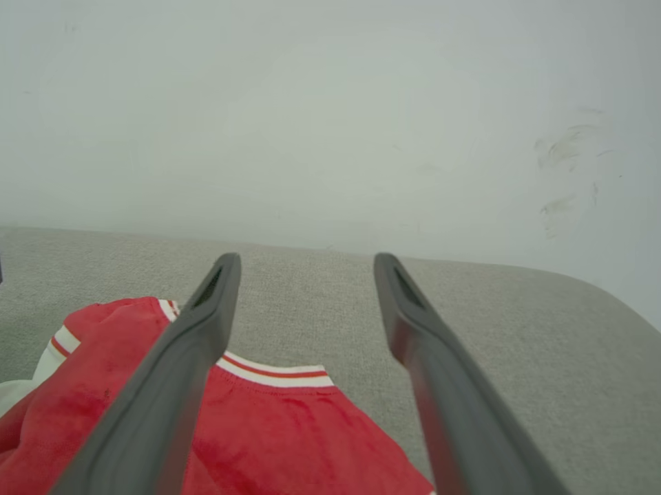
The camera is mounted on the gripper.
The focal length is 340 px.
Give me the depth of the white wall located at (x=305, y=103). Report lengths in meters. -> Estimated at 0.486 meters.
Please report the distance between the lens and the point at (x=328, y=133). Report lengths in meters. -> 0.505 meters, roughly.
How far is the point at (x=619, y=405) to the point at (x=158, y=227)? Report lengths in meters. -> Straight line: 0.640 meters.
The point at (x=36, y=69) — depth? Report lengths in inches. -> Close to 18.4 inches.
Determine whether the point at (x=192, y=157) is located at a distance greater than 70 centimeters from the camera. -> No
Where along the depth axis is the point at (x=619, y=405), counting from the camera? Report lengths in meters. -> The camera is 0.243 meters from the point at (x=619, y=405).
